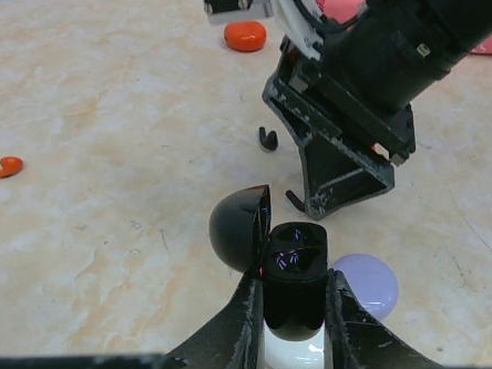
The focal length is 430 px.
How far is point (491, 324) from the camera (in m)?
0.297
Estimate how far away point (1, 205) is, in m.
0.318
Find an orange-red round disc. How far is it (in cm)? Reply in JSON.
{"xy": [242, 36], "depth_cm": 48.7}
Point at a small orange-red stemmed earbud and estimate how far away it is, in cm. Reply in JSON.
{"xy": [13, 164], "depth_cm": 33.6}
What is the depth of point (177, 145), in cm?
38.2
